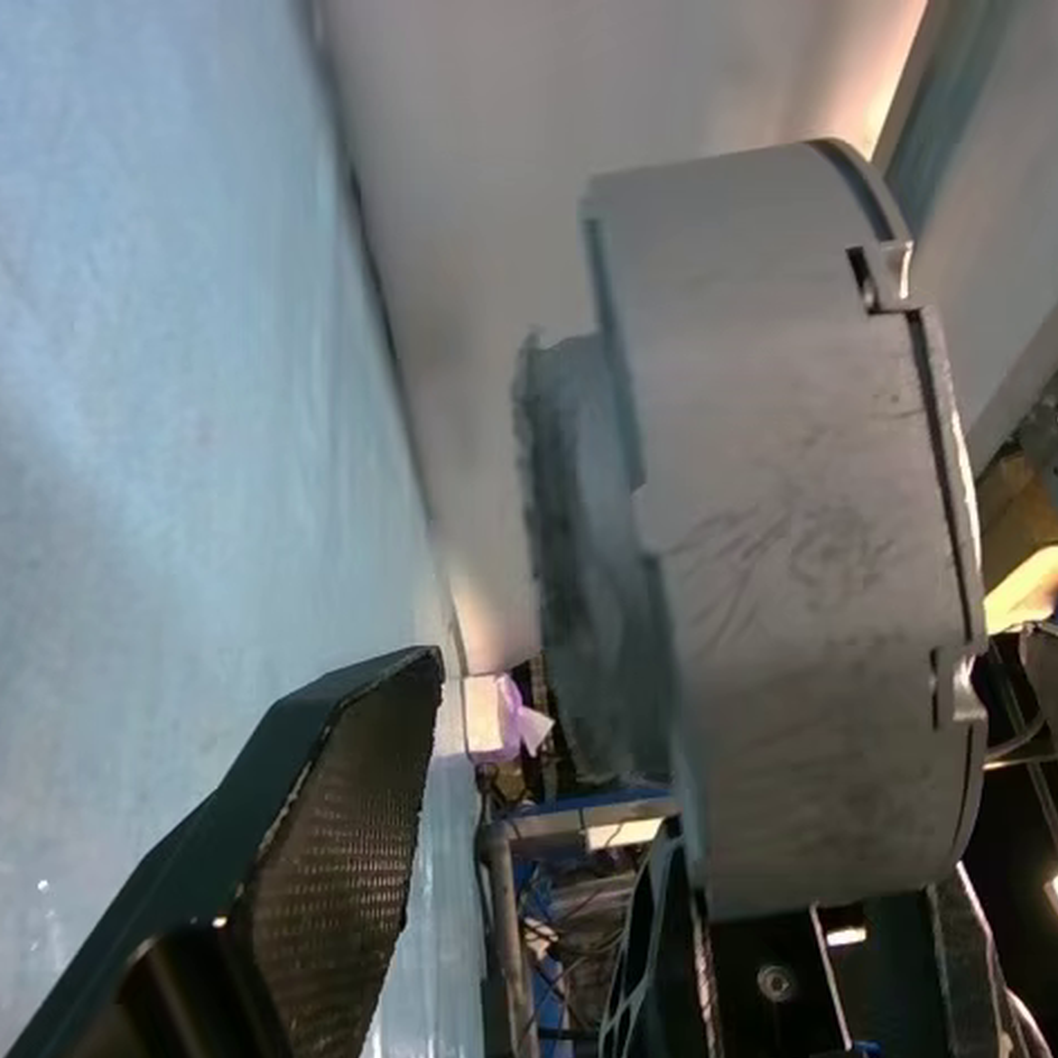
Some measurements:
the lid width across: 32 mm
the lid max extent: 88 mm
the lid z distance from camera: 85 mm
